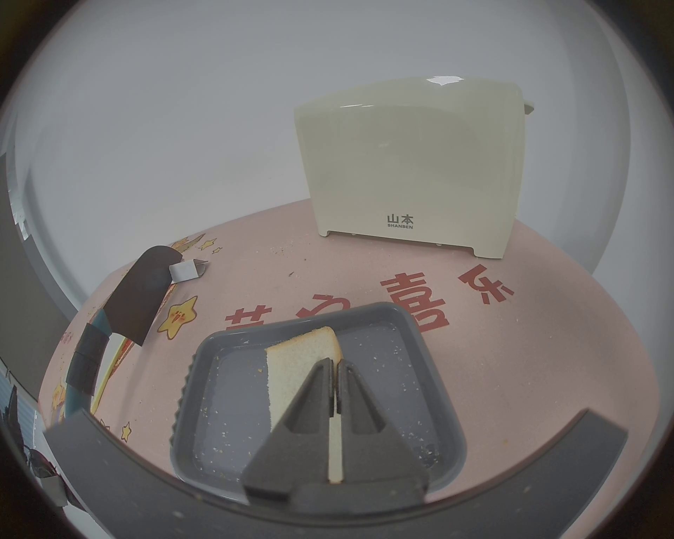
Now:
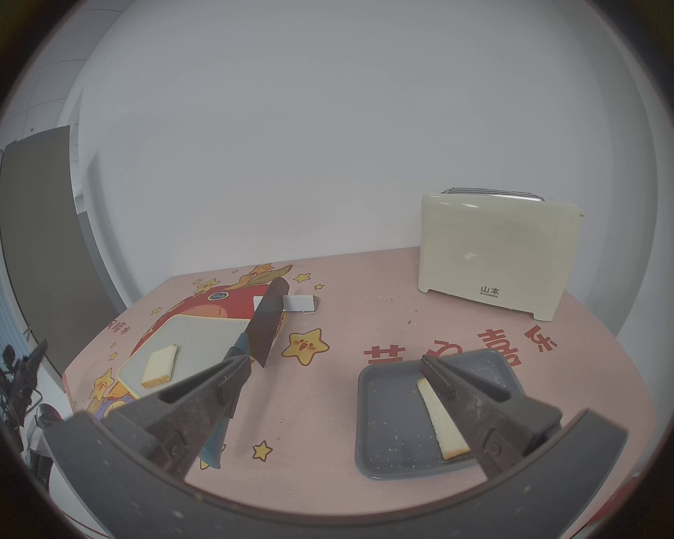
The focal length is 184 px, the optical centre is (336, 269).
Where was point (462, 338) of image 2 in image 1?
[356, 288]
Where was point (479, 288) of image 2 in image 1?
[385, 218]
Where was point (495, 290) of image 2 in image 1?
[407, 217]
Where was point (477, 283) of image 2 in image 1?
[382, 211]
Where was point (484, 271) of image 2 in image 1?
[386, 193]
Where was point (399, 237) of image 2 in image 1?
hidden
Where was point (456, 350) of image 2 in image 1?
[341, 305]
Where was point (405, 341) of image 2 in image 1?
[276, 299]
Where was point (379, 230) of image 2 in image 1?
[292, 178]
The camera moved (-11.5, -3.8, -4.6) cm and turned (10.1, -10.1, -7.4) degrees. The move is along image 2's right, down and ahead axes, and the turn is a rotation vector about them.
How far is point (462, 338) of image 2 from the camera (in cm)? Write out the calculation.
Same point in image 1: (356, 288)
Lens distortion: too large to triangulate
Depth by eye: about 19.2 cm
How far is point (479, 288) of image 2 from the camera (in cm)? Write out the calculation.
Same point in image 1: (385, 218)
Lens distortion: too large to triangulate
Depth by eye: about 21.8 cm
